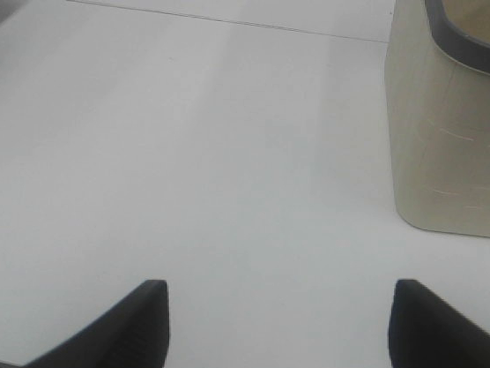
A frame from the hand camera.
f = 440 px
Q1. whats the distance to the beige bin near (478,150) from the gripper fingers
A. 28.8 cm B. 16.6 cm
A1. A. 28.8 cm

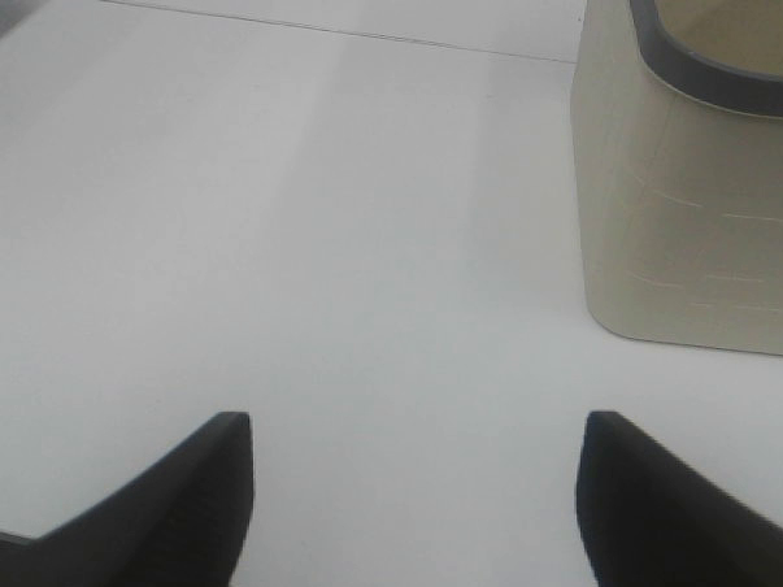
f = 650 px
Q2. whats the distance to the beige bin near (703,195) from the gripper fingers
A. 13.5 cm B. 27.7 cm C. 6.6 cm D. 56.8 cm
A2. B. 27.7 cm

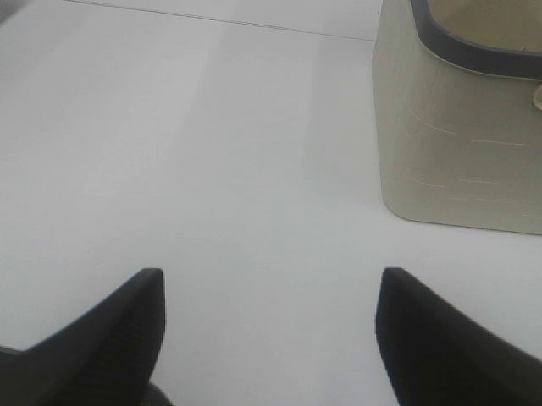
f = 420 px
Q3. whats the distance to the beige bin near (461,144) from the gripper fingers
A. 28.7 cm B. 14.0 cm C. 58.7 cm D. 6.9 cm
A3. A. 28.7 cm

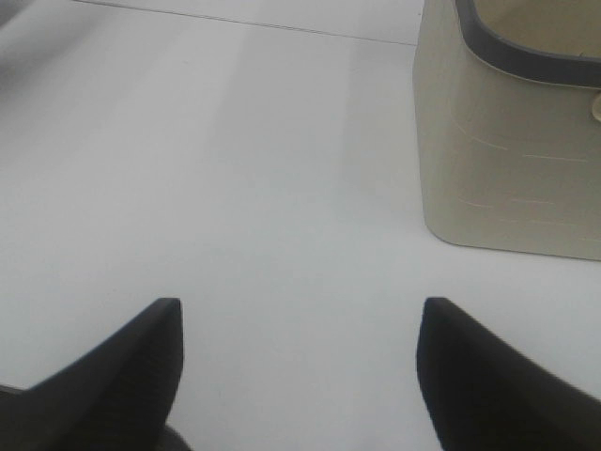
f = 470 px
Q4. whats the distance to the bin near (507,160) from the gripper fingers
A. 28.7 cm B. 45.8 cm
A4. A. 28.7 cm

